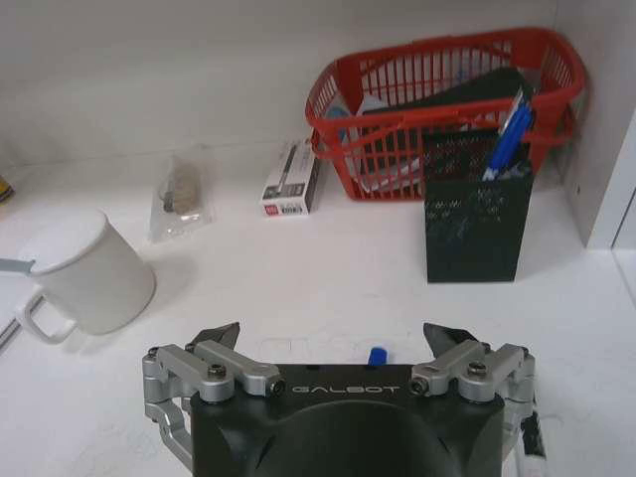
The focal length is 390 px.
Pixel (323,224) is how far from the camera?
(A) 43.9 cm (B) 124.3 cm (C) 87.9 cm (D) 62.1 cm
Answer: A
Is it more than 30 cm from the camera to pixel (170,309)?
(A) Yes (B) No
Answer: A
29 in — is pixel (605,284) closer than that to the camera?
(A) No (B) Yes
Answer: B
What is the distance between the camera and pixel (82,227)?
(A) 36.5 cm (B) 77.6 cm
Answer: A
